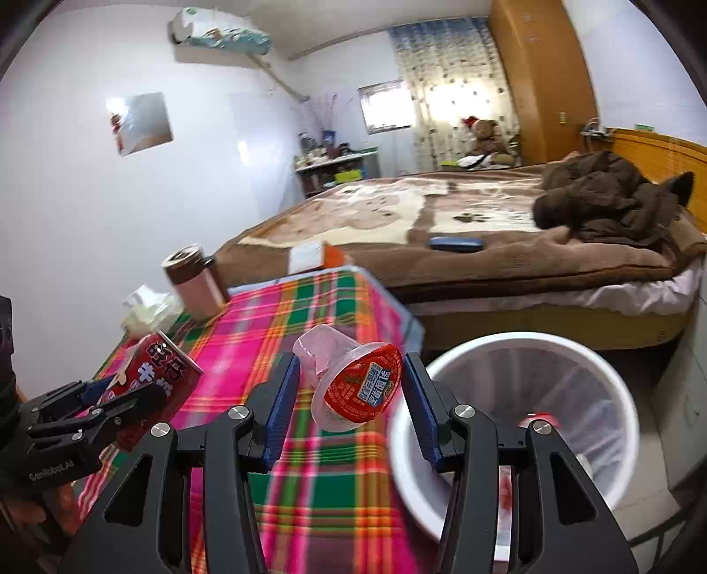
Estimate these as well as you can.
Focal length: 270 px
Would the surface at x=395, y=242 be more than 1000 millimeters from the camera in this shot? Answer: No
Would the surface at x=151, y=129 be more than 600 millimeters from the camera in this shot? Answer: Yes
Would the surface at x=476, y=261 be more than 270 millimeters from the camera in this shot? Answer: Yes
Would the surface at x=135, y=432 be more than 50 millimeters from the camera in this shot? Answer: Yes
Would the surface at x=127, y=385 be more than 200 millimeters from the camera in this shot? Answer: No
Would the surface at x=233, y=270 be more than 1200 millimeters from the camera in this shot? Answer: No
